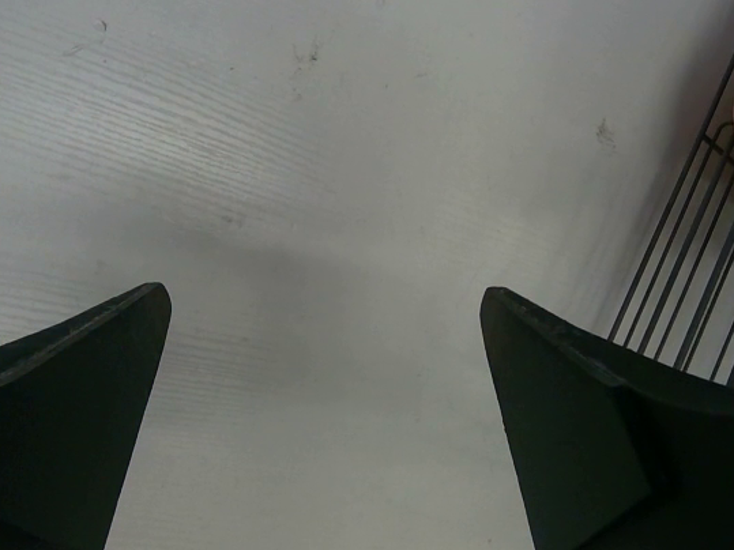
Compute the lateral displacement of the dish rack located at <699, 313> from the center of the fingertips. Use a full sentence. To line the gripper up with the dish rack located at <699, 313>, it needs to move 0.252 m right.
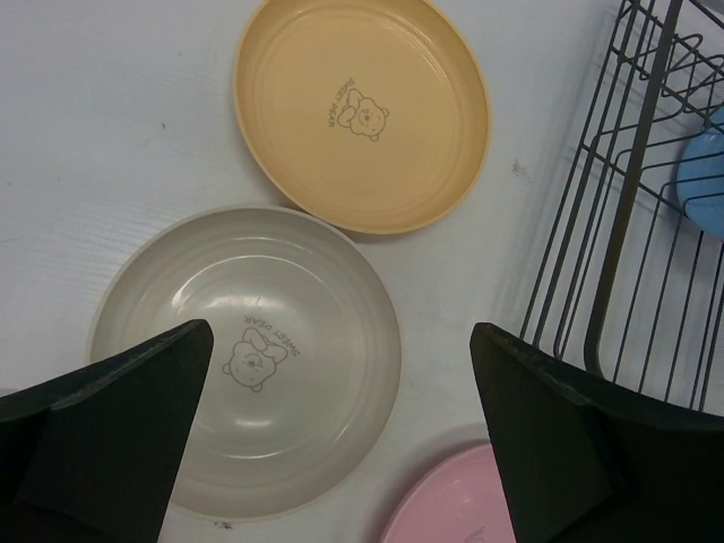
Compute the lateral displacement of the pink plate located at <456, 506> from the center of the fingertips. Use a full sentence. To line the gripper up with the pink plate located at <456, 506>, it needs to move 0.081 m right.
